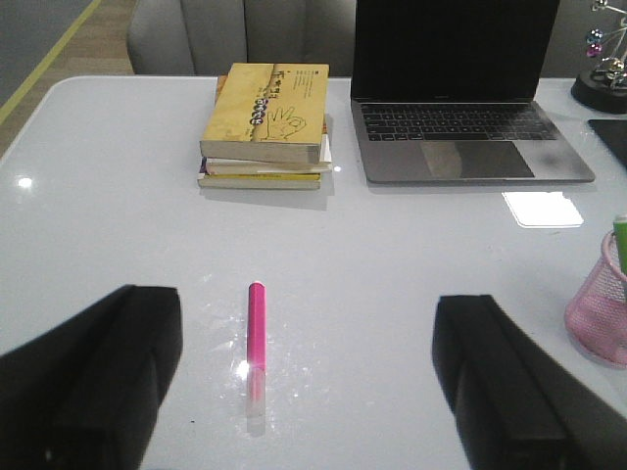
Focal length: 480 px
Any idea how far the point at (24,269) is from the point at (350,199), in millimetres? Around 365 mm.
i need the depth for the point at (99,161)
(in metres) Around 0.635 m.
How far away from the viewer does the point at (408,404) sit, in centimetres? Around 40.7 cm.
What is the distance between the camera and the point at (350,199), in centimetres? Around 60.0 cm.
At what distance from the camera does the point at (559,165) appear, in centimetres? Around 65.5 cm.
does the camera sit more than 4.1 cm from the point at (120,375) Yes.
